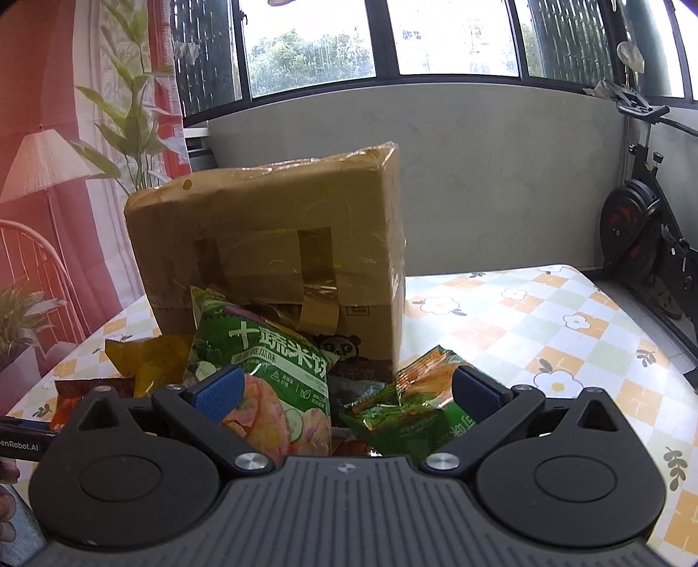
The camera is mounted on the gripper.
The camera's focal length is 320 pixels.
- Tell me if pixel (x=607, y=344) is beyond 70 cm from the camera.
- No
- Give me the depth of pixel (x=538, y=302). I need it in cm. Tell me briefly.
- 42.0 cm or so.
- How far does the camera sit from pixel (x=523, y=370)? I need it in cm. Tell me briefly.
- Somewhere near 30.1 cm.
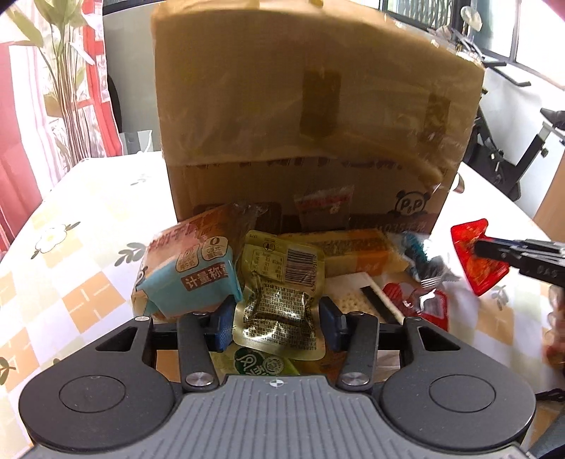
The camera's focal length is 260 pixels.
- Tell me if pixel (x=250, y=186) is beyond 9.8 cm from the camera.
- Yes
- Give me the depth of pixel (x=152, y=119). I need it in cm. Tell me briefly.
- 119.8 cm or so.
- How far does the camera sit from pixel (x=234, y=73)? I need it in cm. Tell me briefly.
- Somewhere near 15.4 cm.
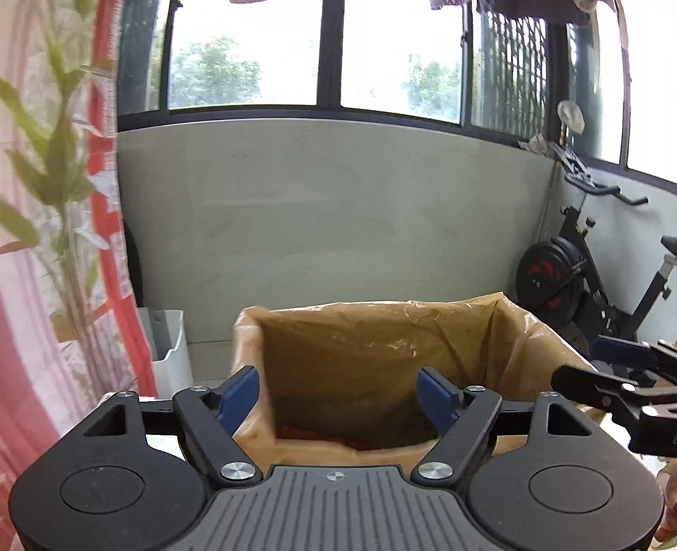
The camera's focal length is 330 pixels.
- Tell me if pixel (x=250, y=21) is beyond 200 cm from the camera.
- No
- Give me the depth of pixel (x=478, y=65). I need it in cm. Tell me briefly.
- 150.1 cm or so.
- How far does the camera sit from pixel (x=422, y=224)? I need it in cm. Tell me briefly.
- Somewhere near 156.0 cm.
